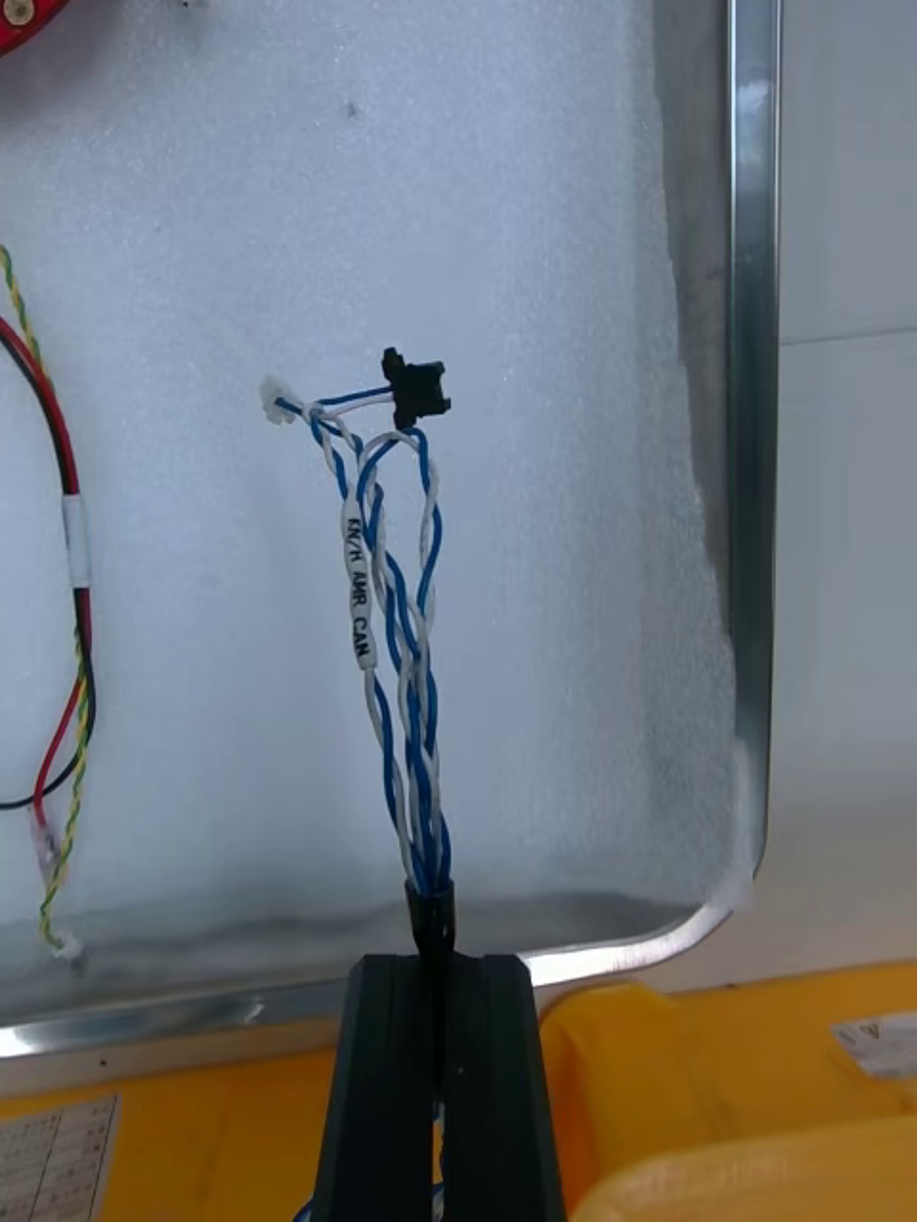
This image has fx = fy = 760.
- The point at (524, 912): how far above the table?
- It's 1.6 cm up.
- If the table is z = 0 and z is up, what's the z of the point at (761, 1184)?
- It's 6.6 cm up.
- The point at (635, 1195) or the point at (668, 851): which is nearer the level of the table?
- It's the point at (668, 851).
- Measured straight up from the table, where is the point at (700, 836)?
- It's 2.7 cm up.
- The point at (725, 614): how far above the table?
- It's 2.9 cm up.
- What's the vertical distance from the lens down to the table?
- It's 19.9 cm up.
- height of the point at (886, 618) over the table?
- It's 0.0 cm up.
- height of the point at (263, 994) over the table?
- Its height is 2.8 cm.
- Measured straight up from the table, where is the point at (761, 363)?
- Its height is 3.0 cm.
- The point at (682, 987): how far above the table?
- It's 0.0 cm up.
